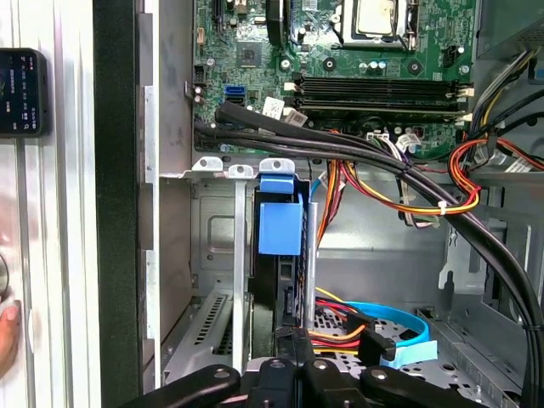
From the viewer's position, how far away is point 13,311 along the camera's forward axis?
1.106 feet

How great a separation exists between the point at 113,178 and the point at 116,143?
0.051ft

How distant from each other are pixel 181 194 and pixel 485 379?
25.6 centimetres

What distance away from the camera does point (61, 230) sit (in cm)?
33.1

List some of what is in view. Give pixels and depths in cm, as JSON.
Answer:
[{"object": "disk", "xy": [280, 230], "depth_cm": 16.7}]

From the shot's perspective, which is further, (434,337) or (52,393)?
(52,393)

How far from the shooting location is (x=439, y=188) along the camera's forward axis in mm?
233

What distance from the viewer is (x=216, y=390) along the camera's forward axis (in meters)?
0.097

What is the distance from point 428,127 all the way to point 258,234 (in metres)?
0.214

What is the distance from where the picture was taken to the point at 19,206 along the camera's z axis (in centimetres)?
32.9

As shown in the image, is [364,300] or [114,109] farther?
[364,300]

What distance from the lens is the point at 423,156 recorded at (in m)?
0.302

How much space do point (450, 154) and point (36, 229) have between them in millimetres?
391

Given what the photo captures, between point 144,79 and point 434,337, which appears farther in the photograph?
point 434,337

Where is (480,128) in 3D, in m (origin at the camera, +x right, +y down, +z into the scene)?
(0.179, -0.068, 0.285)

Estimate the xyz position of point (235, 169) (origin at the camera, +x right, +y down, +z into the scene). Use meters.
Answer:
(-0.018, -0.019, 0.164)

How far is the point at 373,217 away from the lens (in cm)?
32.4

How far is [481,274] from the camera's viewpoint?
266 millimetres
